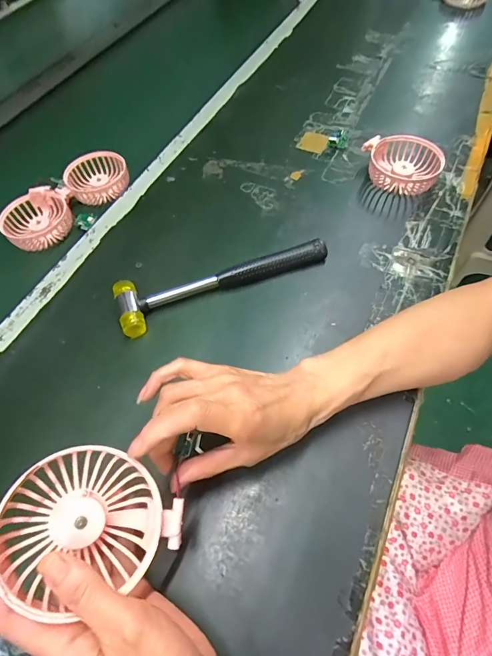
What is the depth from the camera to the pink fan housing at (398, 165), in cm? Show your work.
Edges: (368, 165), (445, 165)
Actual size parallel to the image plane ≈ 10.1 cm
Size in pixels = 445 - 368 = 77 px
Focal length ≈ 380 px
Distance = focal length · actual size / size in pixels = 380 · 10.1 / 77 = 49.8 cm
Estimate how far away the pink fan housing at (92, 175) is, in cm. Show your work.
Edges: (62, 178), (129, 178)
Actual size parallel to the image plane ≈ 10.0 cm
Size in pixels = 129 - 62 = 67 px
Distance = focal length · actual size / size in pixels = 380 · 10.0 / 67 = 56.7 cm
